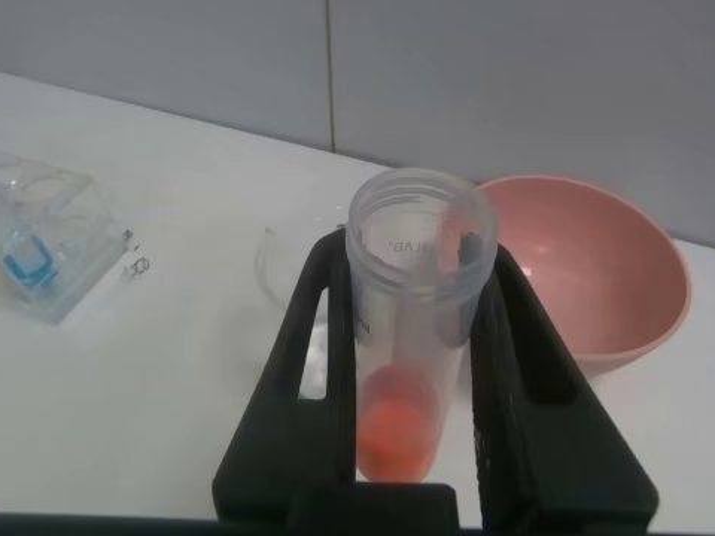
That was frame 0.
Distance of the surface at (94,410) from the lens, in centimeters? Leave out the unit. 30.4
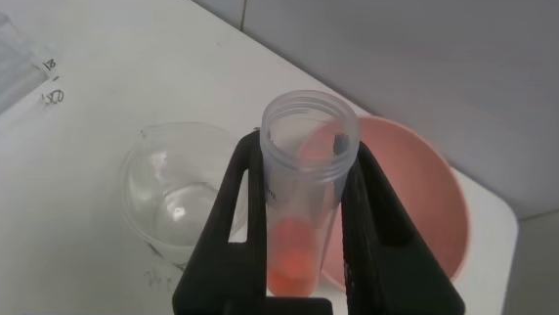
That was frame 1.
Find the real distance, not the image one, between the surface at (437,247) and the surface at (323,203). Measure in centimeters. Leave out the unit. 19.3
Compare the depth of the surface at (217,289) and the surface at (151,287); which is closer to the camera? surface at (217,289)
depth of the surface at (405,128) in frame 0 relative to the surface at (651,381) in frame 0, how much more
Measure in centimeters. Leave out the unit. 11.4
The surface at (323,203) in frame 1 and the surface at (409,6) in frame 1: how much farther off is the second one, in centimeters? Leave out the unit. 14.8
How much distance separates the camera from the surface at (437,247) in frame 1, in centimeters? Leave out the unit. 25.8
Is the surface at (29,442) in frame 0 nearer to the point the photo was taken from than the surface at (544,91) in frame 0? Yes.
